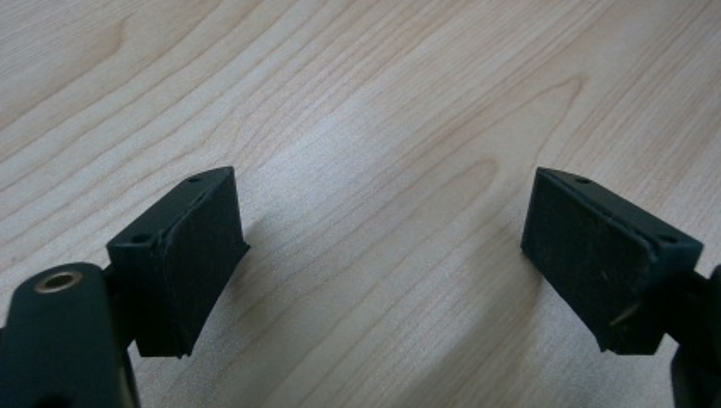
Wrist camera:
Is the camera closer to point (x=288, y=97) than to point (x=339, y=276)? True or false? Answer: False
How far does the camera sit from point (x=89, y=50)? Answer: 13.1 centimeters
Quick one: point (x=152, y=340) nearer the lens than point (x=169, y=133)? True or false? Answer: True
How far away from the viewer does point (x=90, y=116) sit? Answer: 12.1 centimeters
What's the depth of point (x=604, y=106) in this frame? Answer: 12.8 centimeters
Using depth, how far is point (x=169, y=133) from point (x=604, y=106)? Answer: 14.8 centimeters
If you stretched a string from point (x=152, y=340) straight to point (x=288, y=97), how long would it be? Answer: 8.5 centimeters
